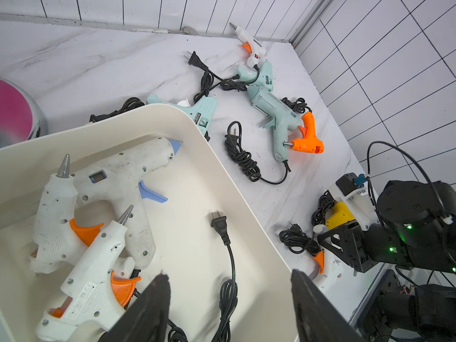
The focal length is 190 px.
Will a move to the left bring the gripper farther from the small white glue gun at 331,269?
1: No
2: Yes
2
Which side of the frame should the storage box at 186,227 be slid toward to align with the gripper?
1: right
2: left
1
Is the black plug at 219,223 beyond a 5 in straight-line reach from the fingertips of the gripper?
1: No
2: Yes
2
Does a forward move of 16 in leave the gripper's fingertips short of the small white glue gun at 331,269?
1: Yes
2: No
2
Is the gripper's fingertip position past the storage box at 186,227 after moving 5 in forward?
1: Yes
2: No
2
